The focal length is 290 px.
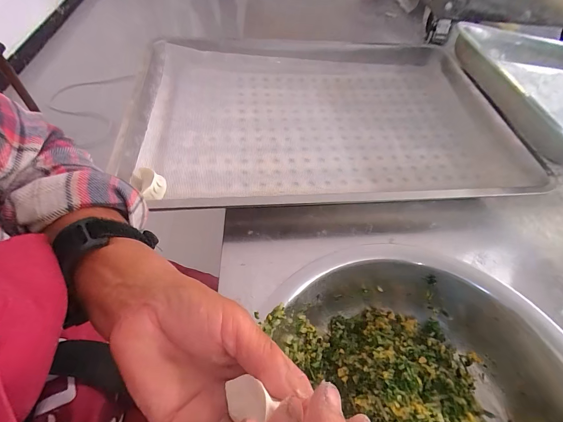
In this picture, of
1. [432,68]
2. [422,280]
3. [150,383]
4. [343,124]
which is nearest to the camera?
[150,383]

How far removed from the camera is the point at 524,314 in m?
0.25

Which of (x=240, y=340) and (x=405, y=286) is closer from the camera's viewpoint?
(x=240, y=340)

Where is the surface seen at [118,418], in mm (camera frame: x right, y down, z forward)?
(-134, 170, 236)

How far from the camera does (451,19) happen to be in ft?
2.10

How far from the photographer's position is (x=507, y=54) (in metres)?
0.59

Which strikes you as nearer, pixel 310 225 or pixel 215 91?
pixel 310 225

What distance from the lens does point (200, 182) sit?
0.40 m

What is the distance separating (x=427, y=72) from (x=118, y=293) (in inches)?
26.91

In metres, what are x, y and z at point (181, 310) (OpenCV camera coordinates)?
(-0.055, 0.054, 0.157)

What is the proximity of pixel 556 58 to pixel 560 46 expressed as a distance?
0.03m

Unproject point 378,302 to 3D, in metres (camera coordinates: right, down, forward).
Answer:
(0.102, 0.097, 0.303)

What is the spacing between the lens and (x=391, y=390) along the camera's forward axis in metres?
0.24

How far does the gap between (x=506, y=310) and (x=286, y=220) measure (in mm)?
256

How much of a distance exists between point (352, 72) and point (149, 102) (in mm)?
398

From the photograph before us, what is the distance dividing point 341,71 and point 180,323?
58.3 cm

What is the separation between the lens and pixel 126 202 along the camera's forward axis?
0.785 ft

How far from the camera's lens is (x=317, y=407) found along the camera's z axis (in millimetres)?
119

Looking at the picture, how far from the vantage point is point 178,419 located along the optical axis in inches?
5.81

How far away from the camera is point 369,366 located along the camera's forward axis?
25.8 cm

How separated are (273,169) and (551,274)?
15.21 inches

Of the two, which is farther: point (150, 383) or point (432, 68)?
point (432, 68)

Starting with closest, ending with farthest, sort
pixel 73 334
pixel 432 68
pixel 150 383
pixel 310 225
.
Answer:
pixel 150 383, pixel 73 334, pixel 310 225, pixel 432 68
